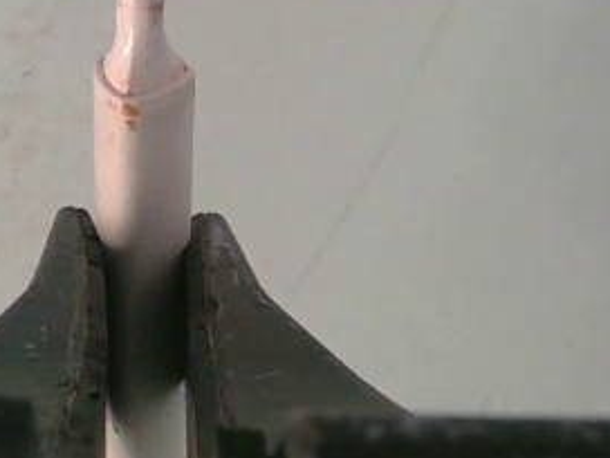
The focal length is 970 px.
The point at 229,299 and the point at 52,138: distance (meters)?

around 0.280 m

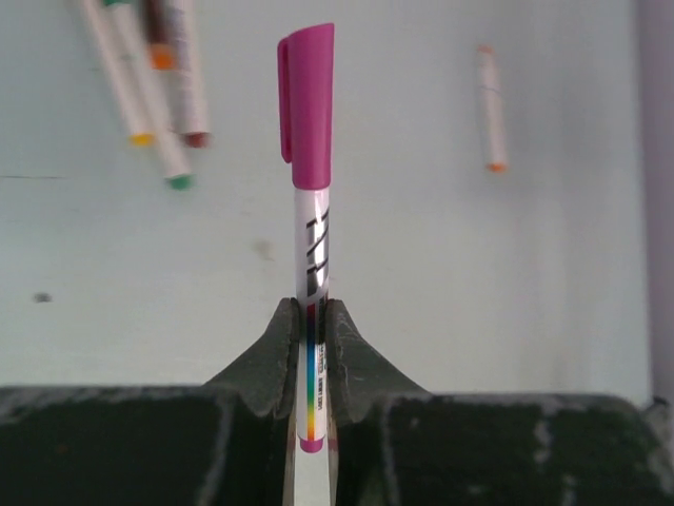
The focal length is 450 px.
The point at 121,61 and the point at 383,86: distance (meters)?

around 0.185 m

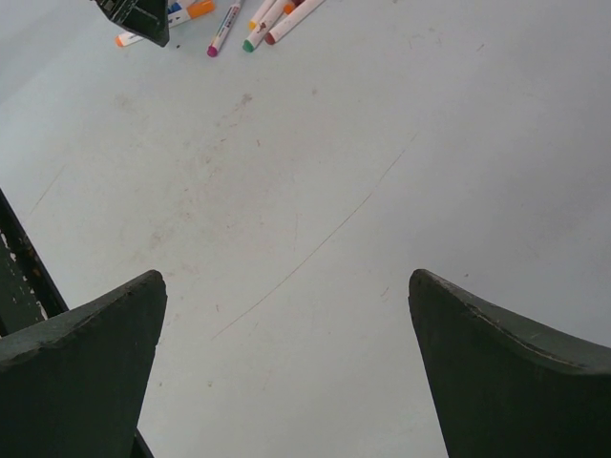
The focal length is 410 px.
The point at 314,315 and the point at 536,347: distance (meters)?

around 0.273 m

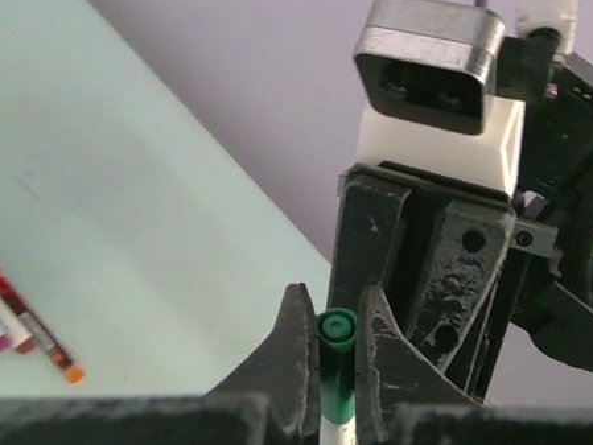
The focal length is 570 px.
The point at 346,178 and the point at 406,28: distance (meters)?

around 0.054 m

